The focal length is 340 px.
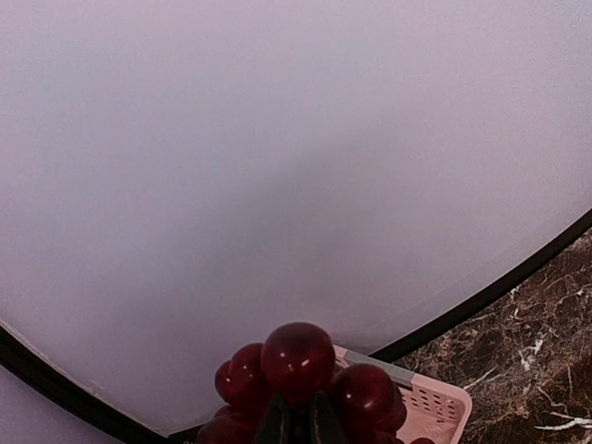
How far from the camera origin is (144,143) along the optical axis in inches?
9.79

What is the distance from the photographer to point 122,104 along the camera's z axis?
22.9cm

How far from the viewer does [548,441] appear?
0.229 meters

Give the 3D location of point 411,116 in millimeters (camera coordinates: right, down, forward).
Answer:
(104, -95, 285)

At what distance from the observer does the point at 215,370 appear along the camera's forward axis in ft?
1.276

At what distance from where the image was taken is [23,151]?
0.729 ft

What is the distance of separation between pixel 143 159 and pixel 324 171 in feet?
0.503

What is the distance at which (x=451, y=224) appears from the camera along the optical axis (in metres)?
0.356

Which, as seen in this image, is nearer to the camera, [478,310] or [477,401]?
[477,401]

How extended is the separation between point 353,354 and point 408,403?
0.288 ft

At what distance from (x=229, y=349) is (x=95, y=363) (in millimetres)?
176

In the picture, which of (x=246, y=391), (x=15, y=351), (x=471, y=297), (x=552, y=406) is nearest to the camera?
(x=246, y=391)

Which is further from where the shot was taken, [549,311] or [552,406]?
[549,311]

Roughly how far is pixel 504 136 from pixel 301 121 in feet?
0.742

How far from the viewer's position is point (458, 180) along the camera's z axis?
1.080ft

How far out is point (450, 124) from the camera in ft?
0.974

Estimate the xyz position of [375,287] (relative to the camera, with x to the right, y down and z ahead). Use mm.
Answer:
(90, 74, 374)

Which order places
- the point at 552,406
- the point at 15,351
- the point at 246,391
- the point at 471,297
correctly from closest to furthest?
the point at 246,391
the point at 552,406
the point at 15,351
the point at 471,297

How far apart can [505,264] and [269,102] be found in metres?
0.376

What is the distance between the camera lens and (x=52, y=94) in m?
0.209

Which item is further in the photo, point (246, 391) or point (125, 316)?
point (125, 316)

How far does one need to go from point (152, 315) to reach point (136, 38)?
267 millimetres

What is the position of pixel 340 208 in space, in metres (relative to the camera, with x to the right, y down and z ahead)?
(0.042, -0.013, 0.315)
